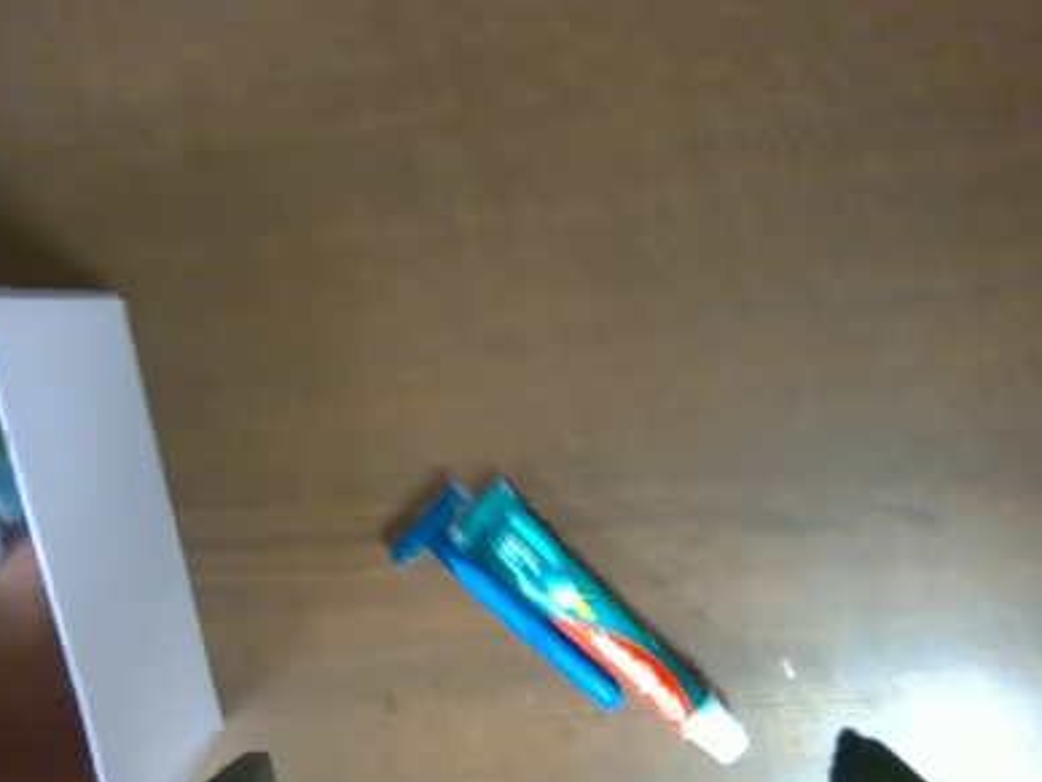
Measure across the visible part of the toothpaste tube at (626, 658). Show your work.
Real size ≈ 15.1 cm
Opposite edges: (471, 503), (730, 761)
Apparent size = √((730 − 471)² + (761 − 503)²) = 366 px
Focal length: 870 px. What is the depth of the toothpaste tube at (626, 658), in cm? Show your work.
Depth = focal length × real size / apparent size = 870 × 15.1 / 366 = 35.9 cm
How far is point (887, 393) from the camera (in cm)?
34.3
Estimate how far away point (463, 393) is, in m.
0.356
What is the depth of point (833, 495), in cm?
35.2
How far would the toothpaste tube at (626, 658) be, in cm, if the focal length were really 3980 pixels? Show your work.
Depth = focal length × real size / apparent size = 3980 × 15.1 / 366 = 164.2 cm
